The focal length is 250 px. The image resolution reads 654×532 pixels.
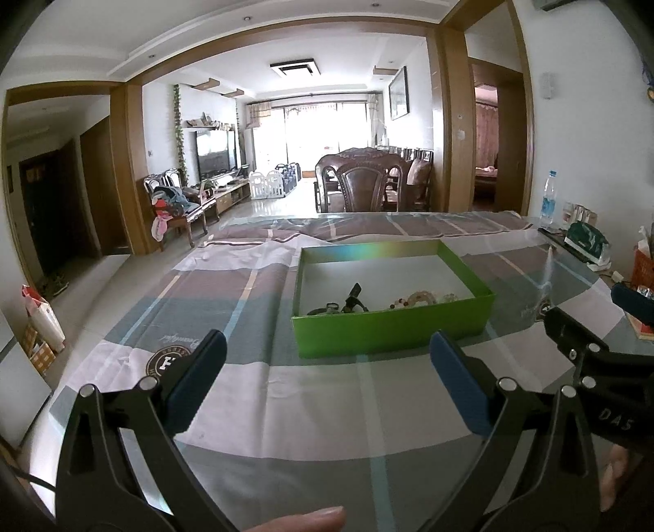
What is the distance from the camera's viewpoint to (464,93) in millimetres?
1757

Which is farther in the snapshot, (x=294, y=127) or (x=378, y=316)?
(x=294, y=127)

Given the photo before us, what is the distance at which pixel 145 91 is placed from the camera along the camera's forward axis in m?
2.219

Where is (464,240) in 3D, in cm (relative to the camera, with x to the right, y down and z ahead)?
(36.6, -5.1, 59.9)

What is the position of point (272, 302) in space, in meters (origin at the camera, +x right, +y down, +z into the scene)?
(-0.097, 0.076, 0.436)

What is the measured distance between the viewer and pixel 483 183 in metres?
3.656

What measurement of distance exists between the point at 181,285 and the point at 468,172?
99.59 inches

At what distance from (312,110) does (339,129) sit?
80.1 centimetres

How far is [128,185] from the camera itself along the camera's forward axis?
7.770 ft

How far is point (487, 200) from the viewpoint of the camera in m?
3.628

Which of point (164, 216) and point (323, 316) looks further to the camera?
point (164, 216)

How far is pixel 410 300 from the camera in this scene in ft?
1.240

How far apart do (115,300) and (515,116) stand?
5.064 meters

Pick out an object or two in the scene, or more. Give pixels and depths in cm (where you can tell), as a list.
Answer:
- shallow green box [393, 332]: 30.2 cm
- pale bead bracelet [413, 299]

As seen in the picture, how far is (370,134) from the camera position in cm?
537.2

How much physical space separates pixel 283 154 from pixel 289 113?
3.397 feet

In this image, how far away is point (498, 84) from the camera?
2.167 meters

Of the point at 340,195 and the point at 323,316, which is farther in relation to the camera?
the point at 340,195
